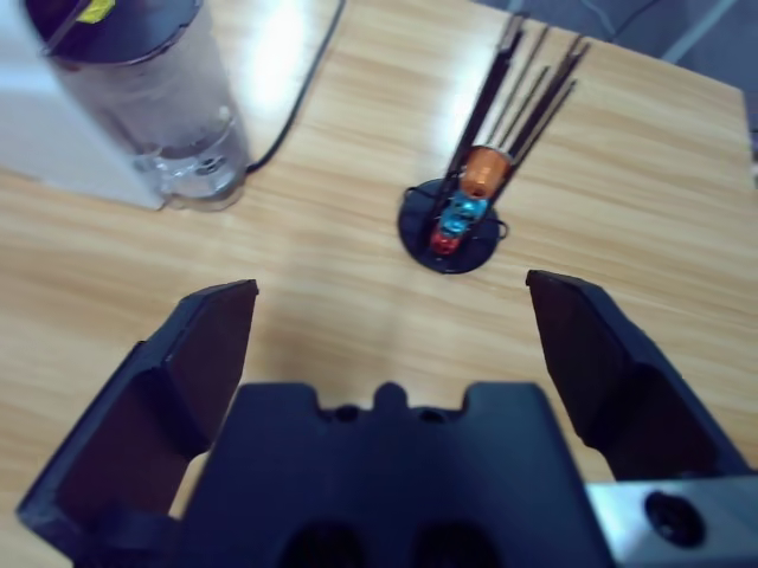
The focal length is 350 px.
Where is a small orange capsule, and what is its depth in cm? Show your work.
Pixel: (488, 165)
Edge pixels: (467, 163), (500, 183)
Size in pixels = sqrt((500 - 467)**2 + (183 - 163)**2) = 39 px
Actual size ~ 2.7 cm
Depth = focal length * actual size / size in pixels = 350 * 2.7 / 39 = 24.2 cm
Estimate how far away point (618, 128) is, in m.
0.44
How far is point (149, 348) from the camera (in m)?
0.07
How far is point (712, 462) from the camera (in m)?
0.06
